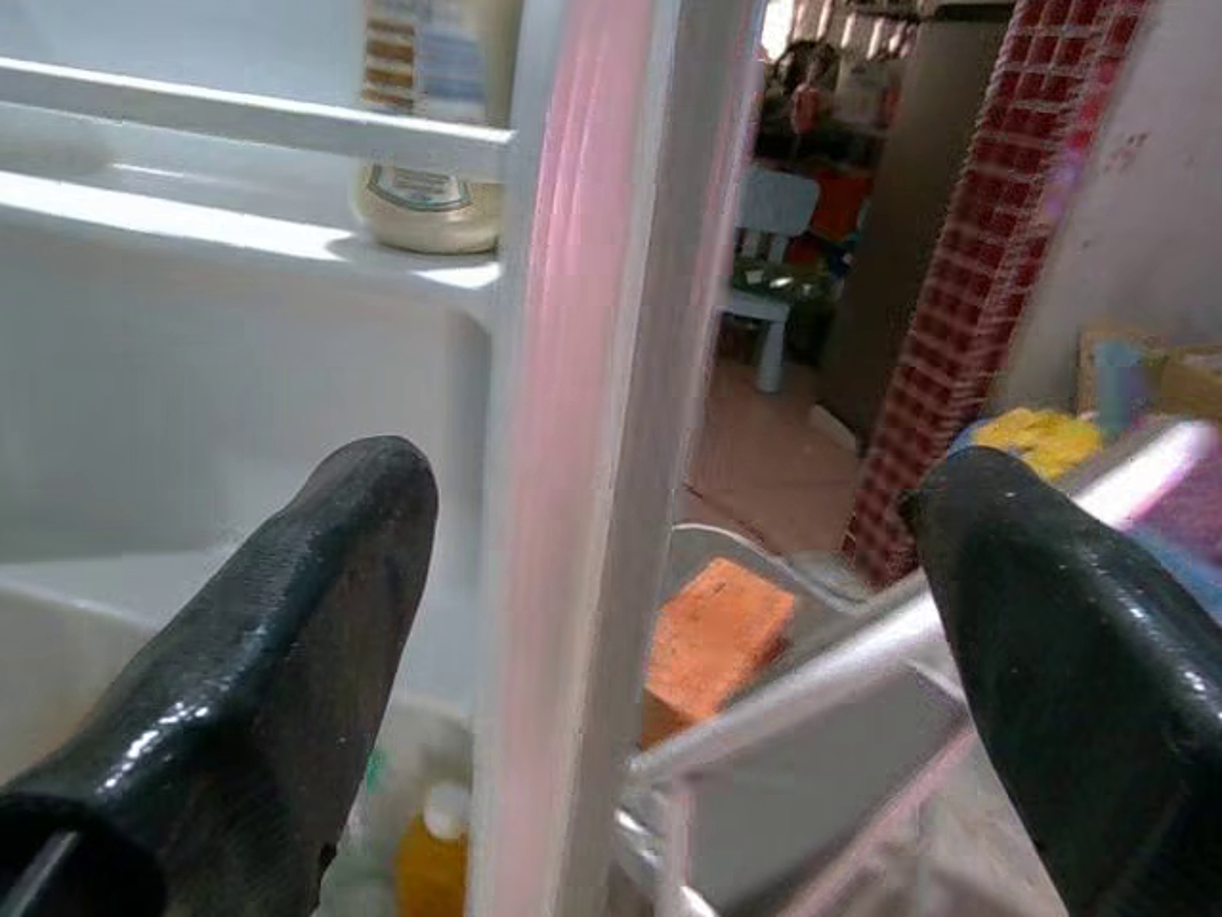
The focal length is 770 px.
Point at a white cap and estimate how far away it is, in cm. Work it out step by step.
Pixel: (447, 803)
Edge pixels: (446, 782), (446, 839)
Size in pixels = 839 - 782 = 57 px
Actual size ≈ 3.0 cm
Distance = focal length × actual size / size in pixels = 770 × 3.0 / 57 = 40.5 cm
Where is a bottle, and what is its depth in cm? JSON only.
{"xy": [430, 868], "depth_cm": 44.4}
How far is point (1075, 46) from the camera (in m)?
1.010
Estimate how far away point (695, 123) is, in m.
0.267
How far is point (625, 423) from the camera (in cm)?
30.2
